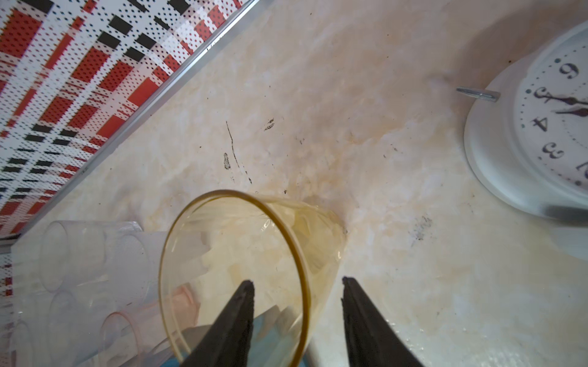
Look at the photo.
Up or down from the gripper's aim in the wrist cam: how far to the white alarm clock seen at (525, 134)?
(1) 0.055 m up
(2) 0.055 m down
1
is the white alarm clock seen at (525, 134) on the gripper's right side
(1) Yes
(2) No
1
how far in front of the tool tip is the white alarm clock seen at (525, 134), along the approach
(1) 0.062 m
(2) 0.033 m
1
